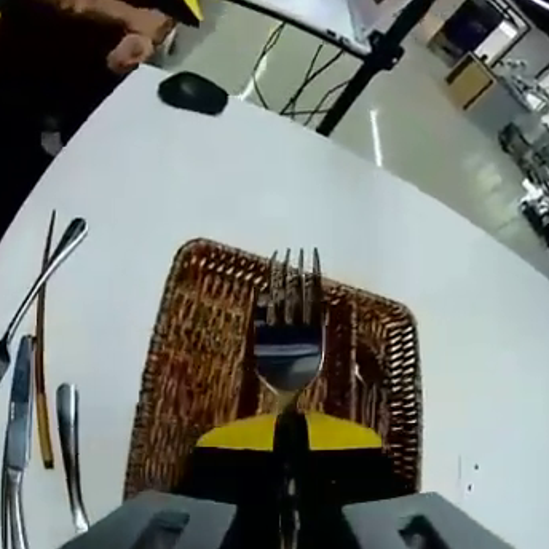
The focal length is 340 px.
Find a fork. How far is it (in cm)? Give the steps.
Pixel: (289, 305)
Edges: (254, 331), (323, 329)
Apparent span = √((323 - 254)² + (331 - 329)²) = 69 px
Physical span ≈ 2.7 cm
Distance = focal length × physical span / apparent span = 340 × 2.7 / 69 = 13.3 cm
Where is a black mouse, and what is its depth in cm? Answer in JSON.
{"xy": [193, 91], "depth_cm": 40.3}
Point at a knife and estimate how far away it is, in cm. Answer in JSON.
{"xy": [19, 410], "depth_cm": 18.0}
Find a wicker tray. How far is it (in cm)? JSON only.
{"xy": [200, 385], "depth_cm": 25.9}
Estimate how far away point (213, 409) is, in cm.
25.4
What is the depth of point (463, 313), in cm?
47.4
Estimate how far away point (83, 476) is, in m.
0.18
